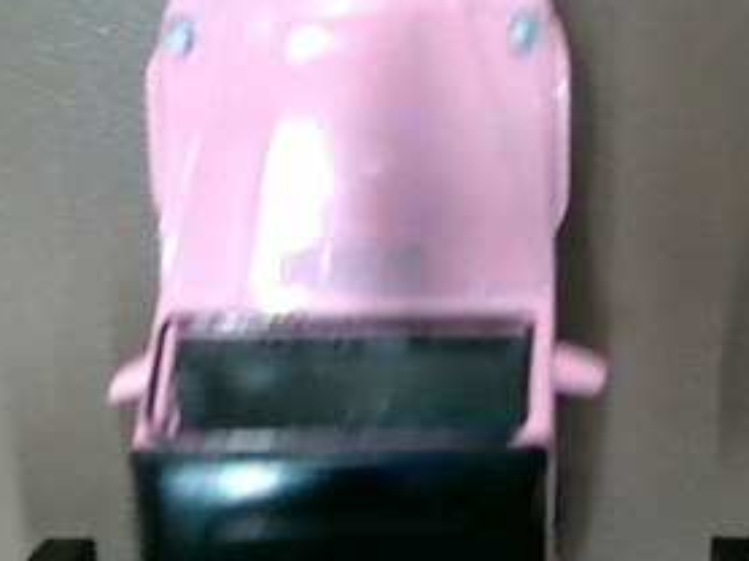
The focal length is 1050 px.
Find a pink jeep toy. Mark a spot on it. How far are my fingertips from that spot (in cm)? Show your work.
Where the fingertips would meet: pixel (406, 558), depth: about 16.4 cm
Pink jeep toy: pixel (351, 373), depth: about 12.1 cm
Forward = object depth - fingertip depth = 12.1 - 16.4 = -4.3 cm
Right of the fingertips: about -0.4 cm
Down from the fingertips: about -3.8 cm
Distance = sqrt(forward^2 + right^2 + down^2) = sqrt((-4.3)^2 + (-0.4)^2 + (-3.8)^2) = 5.8 cm
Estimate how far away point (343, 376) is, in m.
0.121
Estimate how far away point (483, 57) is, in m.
0.132
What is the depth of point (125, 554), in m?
0.164
